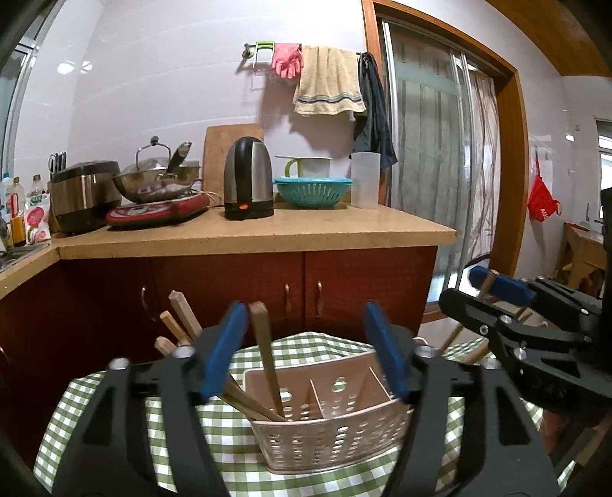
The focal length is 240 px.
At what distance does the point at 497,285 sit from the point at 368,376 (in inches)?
6.17

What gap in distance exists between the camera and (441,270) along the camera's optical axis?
1537 mm

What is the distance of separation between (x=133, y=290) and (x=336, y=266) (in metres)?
0.511

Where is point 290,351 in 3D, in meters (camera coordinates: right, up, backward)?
(-0.029, -0.205, -0.430)

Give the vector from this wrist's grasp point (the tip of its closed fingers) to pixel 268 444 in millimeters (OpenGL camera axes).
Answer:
(-32, -139, -20)

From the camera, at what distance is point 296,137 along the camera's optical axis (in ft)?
3.169

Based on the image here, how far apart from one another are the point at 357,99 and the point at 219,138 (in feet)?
1.997

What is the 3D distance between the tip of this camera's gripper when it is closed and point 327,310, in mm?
459

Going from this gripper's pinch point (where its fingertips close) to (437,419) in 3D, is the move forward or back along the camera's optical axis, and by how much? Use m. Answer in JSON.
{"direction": "back", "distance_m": 0.087}

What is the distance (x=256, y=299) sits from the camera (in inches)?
20.82

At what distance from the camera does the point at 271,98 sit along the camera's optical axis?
0.897 m

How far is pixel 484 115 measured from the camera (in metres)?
1.308

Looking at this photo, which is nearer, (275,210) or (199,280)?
(199,280)

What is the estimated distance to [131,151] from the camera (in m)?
0.838

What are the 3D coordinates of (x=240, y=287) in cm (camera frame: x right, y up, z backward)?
(-14.8, -9.2, -51.4)

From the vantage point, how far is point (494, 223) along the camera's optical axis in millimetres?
1635

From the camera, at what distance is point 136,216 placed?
1.708 ft

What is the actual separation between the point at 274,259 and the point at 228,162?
29.9 cm

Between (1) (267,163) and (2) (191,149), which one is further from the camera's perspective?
(2) (191,149)

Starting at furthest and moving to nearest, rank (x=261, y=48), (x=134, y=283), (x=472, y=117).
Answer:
(x=472, y=117) → (x=261, y=48) → (x=134, y=283)

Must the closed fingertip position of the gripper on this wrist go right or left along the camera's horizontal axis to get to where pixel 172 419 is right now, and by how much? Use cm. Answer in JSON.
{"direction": "left", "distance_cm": 3.6}

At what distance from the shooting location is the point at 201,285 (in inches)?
19.56

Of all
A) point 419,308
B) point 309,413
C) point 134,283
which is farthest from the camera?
point 419,308

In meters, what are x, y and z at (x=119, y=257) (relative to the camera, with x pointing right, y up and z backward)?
(-0.441, -0.026, -0.433)

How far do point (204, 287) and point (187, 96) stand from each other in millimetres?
904

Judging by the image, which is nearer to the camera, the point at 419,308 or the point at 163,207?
the point at 163,207

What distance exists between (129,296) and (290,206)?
626mm
